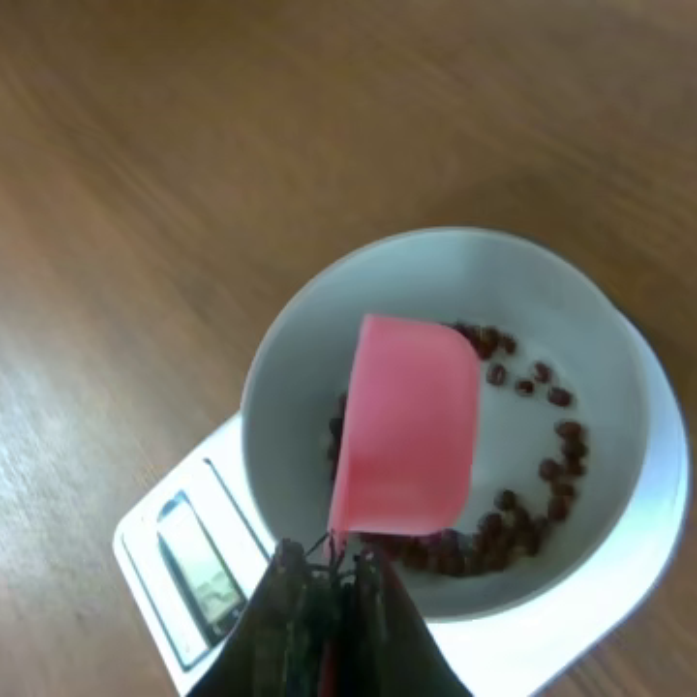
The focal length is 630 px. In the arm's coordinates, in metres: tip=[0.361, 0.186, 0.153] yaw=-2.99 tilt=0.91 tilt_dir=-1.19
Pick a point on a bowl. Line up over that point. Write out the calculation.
Bowl: pixel (440, 273)
Where the gripper would land: (439, 610)
Gap right in the image ≈ 0.007 m
Gap up in the image ≈ 0.108 m
Image right, in the arm's axes = (cos(yaw), sin(yaw)) = (cos(-2.99), sin(-2.99)) = (-0.989, -0.151)
Image up, in the arm's axes = (-sin(yaw), cos(yaw)) = (0.151, -0.989)
Move = gap right * image right + gap up * image up = 0.007 * (-0.989, -0.151) + 0.108 * (0.151, -0.989) = (0.009, -0.108) m
Goal = tip + move = (0.361, 0.186) + (0.009, -0.108) = (0.370, 0.078) m
Distance to move = sqrt(0.009^2 + (-0.108)^2) = 0.108 m
Already lined up (within 0.02 m)? 0.108 >= 0.02, so no
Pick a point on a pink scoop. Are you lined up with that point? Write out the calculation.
Pink scoop: pixel (411, 415)
Where the gripper would land: (439, 610)
Gap right in the image ≈ 0.012 m, after correcting for the viewing angle (in raw pixels, the point is left of the landing spot)
Gap up in the image ≈ 0.025 m
Image right, in the arm's axes = (cos(yaw), sin(yaw)) = (cos(-2.99), sin(-2.99)) = (-0.989, -0.151)
Image up, in the arm's axes = (-sin(yaw), cos(yaw)) = (0.151, -0.989)
Move = gap right * image right + gap up * image up = 0.012 * (-0.989, -0.151) + 0.025 * (0.151, -0.989) = (-0.008, -0.027) m
Goal = tip + move = (0.361, 0.186) + (-0.008, -0.027) = (0.353, 0.159) m
Distance to move = sqrt((-0.008)^2 + (-0.027)^2) = 0.028 m
Lined up (within 0.02 m)? 0.028 >= 0.02, so no
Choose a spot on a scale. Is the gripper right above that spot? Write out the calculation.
Scale: pixel (190, 577)
Where the gripper would land: (439, 610)
Gap right in the image ≈ -0.110 m
Gap up in the image ≈ 0.016 m
Image right, in the arm's axes = (cos(yaw), sin(yaw)) = (cos(-2.99), sin(-2.99)) = (-0.989, -0.151)
Image up, in the arm's axes = (-sin(yaw), cos(yaw)) = (0.151, -0.989)
Move = gap right * image right + gap up * image up = -0.110 * (-0.989, -0.151) + 0.016 * (0.151, -0.989) = (0.111, 0.001) m
Goal = tip + move = (0.361, 0.186) + (0.111, 0.001) = (0.472, 0.187) m
Distance to move = sqrt(0.111^2 + 0.001^2) = 0.111 m
Lined up (within 0.02 m)? 0.111 >= 0.02, so no
